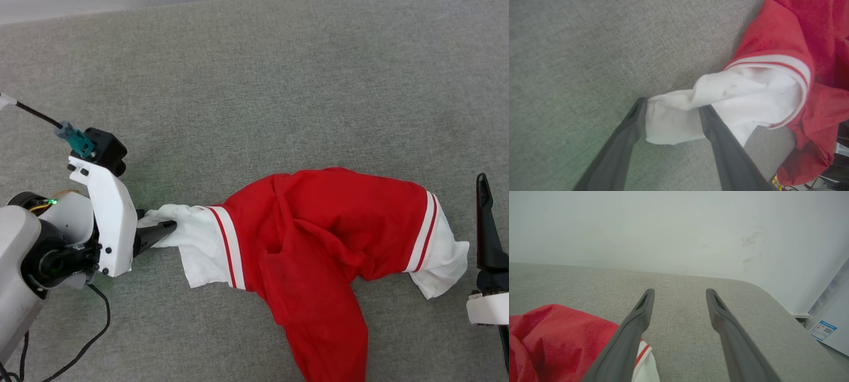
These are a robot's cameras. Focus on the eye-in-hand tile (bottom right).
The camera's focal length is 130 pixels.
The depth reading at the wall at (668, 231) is 52.1 cm.
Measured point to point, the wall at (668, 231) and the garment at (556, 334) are 48.0 cm apart.
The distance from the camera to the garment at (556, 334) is 13.9 cm.
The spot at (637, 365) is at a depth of 13.5 cm.
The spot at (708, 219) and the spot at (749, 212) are 16.3 cm apart.
